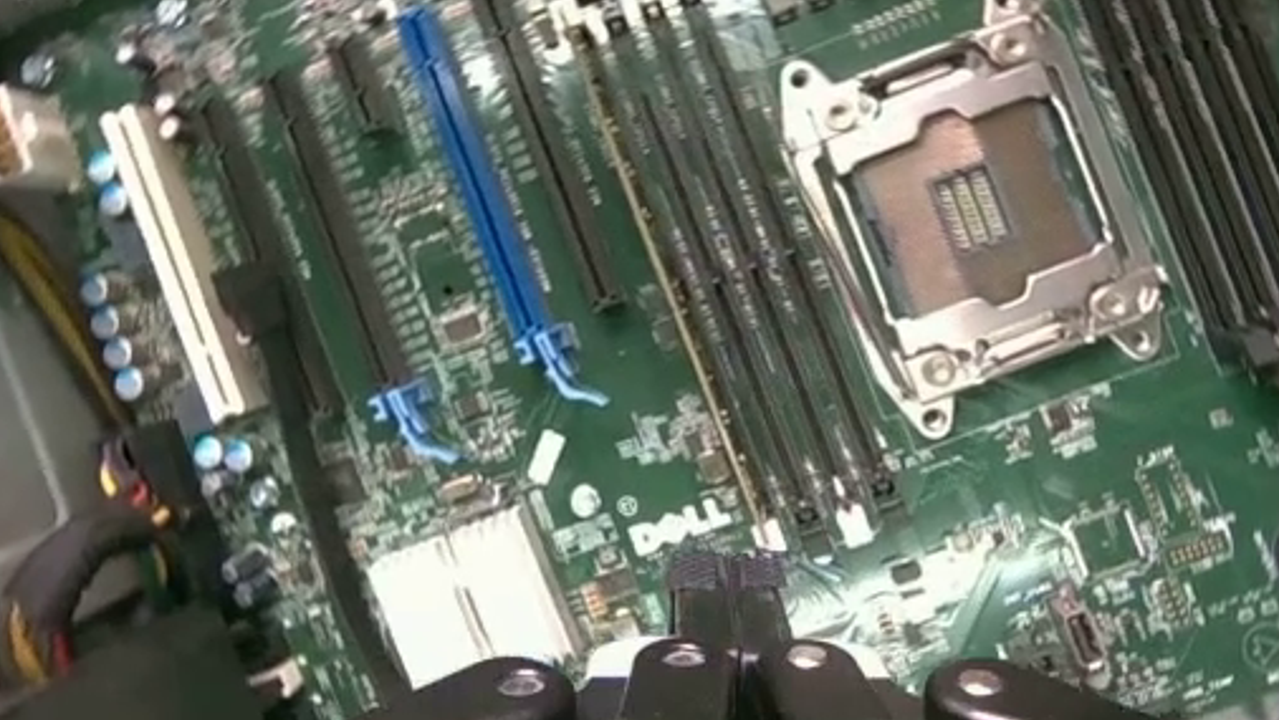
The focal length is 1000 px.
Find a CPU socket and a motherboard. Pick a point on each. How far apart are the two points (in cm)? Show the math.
CPU socket: pixel (969, 205), depth ≈ 25.6 cm
Motherboard: pixel (772, 152), depth ≈ 26.1 cm
Gap in the image plane ≈ 5.2 cm
Depth gap = 26.1 - 25.6 = 0.5 cm
Straight-line distance = √(gap in the image plane² + depth gap²) = √(5.2² + 0.5²) = 5.2 cm
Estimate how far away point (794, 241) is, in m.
0.26
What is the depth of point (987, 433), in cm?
25.9
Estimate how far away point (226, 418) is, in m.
0.26
